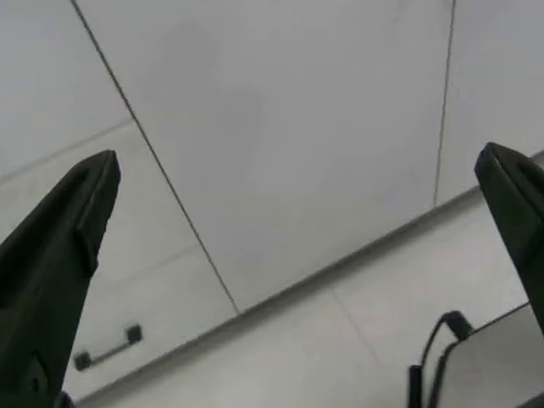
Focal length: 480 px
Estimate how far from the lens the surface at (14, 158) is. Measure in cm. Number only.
46.4

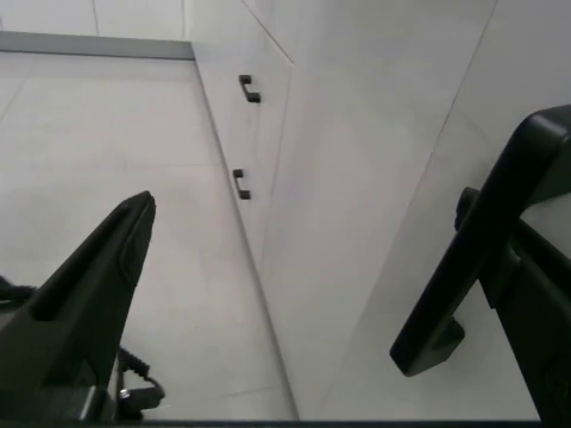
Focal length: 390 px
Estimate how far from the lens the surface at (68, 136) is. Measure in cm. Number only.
130.5

